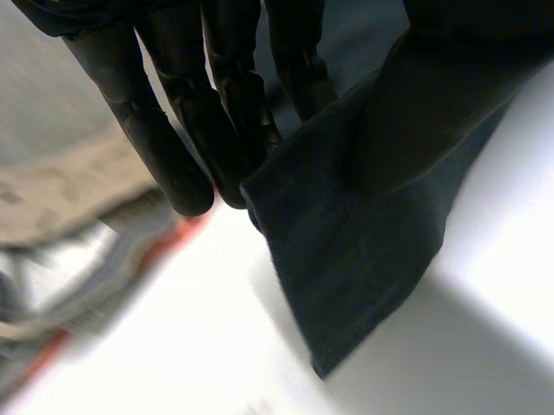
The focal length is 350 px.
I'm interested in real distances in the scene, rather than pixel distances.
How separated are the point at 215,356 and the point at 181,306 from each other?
7.0 cm

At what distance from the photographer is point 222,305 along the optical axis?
0.276 meters

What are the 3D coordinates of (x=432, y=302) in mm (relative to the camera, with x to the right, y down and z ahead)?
(83, 51, 187)

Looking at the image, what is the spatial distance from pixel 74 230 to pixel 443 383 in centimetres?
36.5

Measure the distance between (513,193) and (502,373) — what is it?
0.102m

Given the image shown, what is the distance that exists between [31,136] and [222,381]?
22.57 inches

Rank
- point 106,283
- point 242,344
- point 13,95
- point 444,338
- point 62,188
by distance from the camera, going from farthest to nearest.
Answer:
1. point 13,95
2. point 62,188
3. point 106,283
4. point 242,344
5. point 444,338

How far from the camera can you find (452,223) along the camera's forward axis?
207mm

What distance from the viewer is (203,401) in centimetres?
23.1

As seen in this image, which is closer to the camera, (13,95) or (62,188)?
(62,188)

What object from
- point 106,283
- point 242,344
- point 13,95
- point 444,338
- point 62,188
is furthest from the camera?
point 13,95

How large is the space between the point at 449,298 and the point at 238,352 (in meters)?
0.139

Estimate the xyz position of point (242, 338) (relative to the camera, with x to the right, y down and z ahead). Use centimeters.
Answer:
(-2.4, 9.1, 24.4)

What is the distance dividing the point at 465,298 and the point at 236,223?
20.6 cm

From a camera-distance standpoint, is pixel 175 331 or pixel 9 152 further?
pixel 9 152

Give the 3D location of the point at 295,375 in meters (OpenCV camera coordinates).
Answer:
(0.011, 0.099, 0.205)

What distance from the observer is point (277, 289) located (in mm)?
256

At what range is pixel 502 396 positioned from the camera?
0.494ft

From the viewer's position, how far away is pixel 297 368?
8.14 inches

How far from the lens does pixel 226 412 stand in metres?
0.216

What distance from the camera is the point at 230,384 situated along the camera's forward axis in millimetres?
227

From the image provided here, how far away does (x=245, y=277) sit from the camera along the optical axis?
280mm
